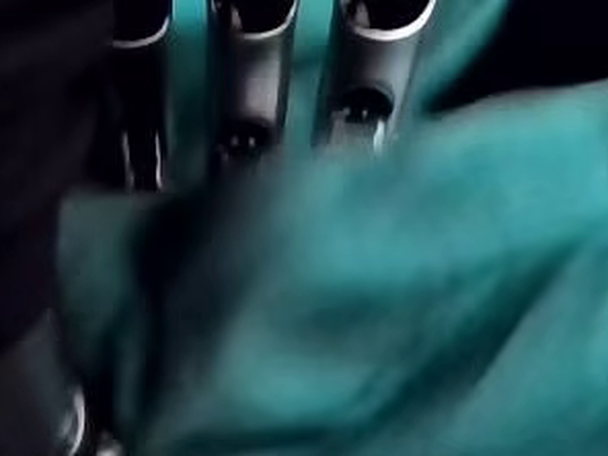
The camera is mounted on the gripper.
**please estimate depth for point (99, 11)**
53 millimeters.

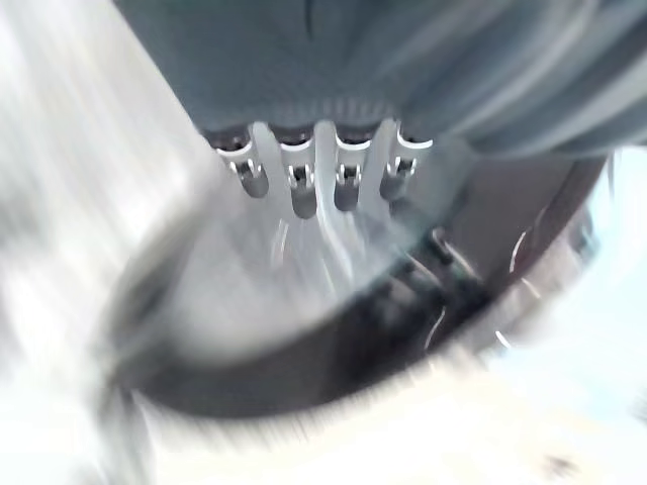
**please estimate depth for point (628, 173)**
249 millimeters.

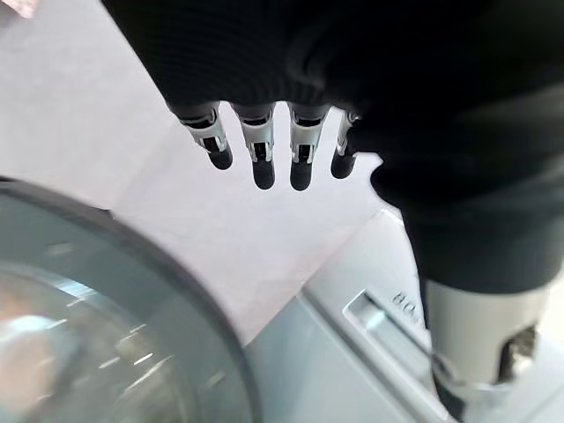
**please estimate depth for point (364, 152)**
77 millimeters.

